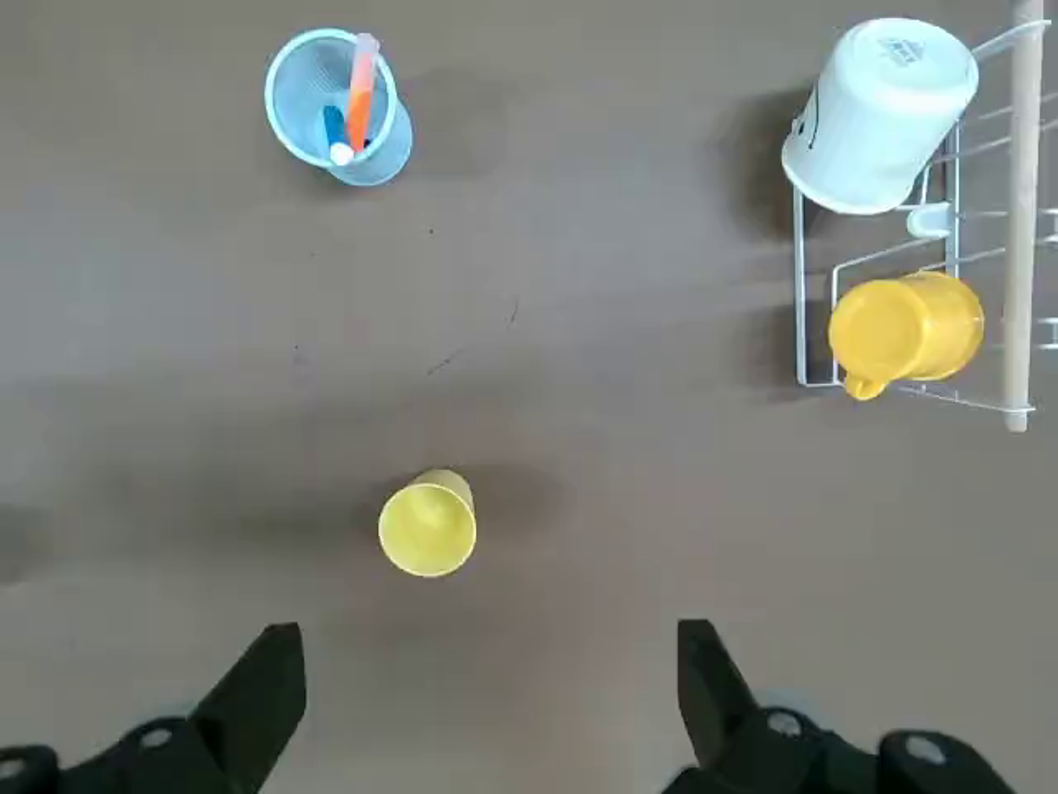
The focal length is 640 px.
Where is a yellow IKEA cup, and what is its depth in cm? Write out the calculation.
Pixel: (913, 326)
Edges: (834, 350), (980, 309)
Size in pixels = sqrt((980 - 834)^2 + (350 - 309)^2) = 152 px
True size ≈ 9.7 cm
Distance = focal length * true size / size in pixels = 640 * 9.7 / 152 = 40.8 cm
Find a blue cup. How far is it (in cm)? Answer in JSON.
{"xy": [309, 73], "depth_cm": 45.8}
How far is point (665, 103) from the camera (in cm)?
52.4
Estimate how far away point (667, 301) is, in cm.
55.0
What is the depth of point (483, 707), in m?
0.614
